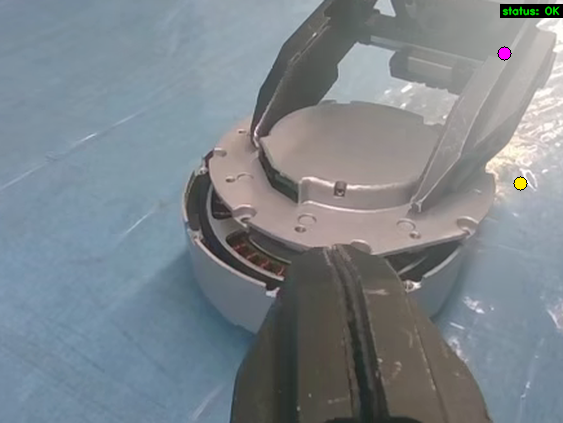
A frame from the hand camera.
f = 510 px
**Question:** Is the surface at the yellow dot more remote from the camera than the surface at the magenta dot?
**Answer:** yes

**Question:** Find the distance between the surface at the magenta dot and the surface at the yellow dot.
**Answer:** ~79 mm

